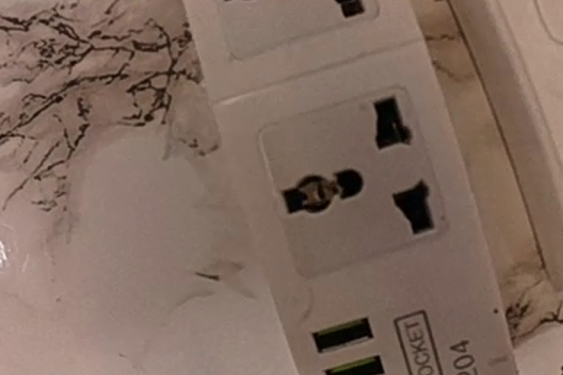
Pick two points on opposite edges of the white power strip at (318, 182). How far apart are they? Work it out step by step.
True span ≈ 4.8 cm
Edges: (243, 206), (454, 140)
Apparent span = sqrt((454 - 243)^2 + (206 - 140)^2) = 221 px
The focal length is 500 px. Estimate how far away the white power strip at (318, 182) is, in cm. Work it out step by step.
Depth = focal length * true span / apparent span = 500 * 4.8 / 221 = 10.9 cm
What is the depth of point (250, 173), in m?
0.108
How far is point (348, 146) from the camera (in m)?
0.108
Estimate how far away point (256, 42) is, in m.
0.108
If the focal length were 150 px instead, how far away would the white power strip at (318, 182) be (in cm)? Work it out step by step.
Depth = focal length * true span / apparent span = 150 * 4.8 / 221 = 3.3 cm
